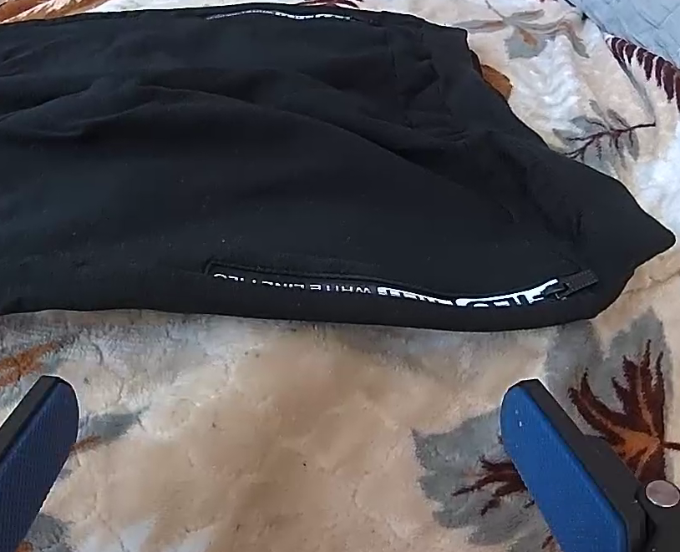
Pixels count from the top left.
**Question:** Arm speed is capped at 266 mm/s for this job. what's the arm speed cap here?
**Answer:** 266 mm/s

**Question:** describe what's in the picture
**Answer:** A black garment with a zipper and white lettering lies on a fluffy cream blanket with a leaf pattern, with two blue-padded gripper fingers in front.

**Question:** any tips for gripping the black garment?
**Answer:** pinch a fabric fold, avoid the zipper

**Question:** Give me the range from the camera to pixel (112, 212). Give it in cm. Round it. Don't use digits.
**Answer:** Twenty-two centimetres

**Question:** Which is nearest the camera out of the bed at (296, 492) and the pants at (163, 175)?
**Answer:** The bed

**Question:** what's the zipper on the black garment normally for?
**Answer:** opening and closing a pocket

